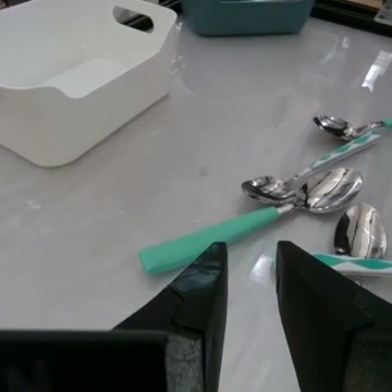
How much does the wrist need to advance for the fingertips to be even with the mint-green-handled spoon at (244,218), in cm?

~15.0 centimetres

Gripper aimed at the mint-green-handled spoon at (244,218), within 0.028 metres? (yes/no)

no

